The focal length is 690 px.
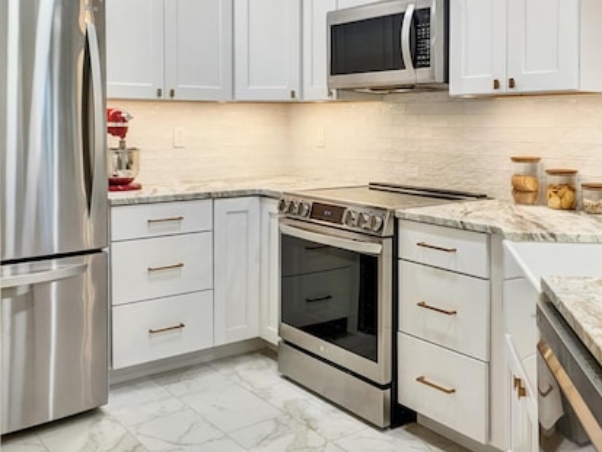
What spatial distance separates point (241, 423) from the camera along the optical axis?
9.71 feet

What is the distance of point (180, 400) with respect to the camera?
3.22 metres

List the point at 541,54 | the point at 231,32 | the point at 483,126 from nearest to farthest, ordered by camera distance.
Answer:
the point at 541,54
the point at 483,126
the point at 231,32

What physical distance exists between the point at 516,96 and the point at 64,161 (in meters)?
1.93

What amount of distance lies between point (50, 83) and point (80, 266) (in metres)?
0.75

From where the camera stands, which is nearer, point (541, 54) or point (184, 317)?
point (541, 54)

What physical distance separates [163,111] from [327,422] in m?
1.95

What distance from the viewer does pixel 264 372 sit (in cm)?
357

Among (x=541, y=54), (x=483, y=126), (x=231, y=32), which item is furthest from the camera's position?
(x=231, y=32)

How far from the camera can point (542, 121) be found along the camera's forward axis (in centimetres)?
291

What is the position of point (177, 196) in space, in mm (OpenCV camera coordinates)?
(-596, -145, 3350)

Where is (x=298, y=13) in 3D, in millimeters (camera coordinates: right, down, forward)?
(-16, -1163, 3752)

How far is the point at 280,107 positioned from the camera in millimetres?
4327

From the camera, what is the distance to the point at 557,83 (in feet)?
8.25

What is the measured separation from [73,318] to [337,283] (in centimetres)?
113

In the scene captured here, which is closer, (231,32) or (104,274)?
(104,274)

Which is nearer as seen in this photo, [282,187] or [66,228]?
[66,228]

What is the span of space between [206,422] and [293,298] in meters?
0.73

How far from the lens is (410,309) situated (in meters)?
2.76

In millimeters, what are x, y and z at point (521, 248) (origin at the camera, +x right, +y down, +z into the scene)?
(694, 71, 2153)

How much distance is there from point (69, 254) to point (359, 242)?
47.3 inches

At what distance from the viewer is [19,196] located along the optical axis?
2.70m

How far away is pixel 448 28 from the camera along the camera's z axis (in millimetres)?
2907
